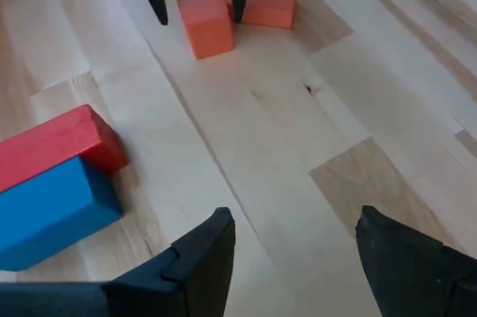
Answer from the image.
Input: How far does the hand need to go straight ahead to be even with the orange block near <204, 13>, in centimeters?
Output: Around 11.5cm to go.
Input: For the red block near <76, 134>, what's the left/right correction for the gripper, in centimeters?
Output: Best guess: 11.1cm left.
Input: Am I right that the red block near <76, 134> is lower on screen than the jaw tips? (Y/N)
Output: N.
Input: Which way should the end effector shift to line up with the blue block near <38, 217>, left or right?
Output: From what I can see, left.
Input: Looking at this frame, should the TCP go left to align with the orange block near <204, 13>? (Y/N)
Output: Y.
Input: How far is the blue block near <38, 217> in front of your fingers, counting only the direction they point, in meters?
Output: Around 0.028m forward.
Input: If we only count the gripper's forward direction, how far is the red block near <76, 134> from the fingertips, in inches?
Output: Looks like 2.3in.
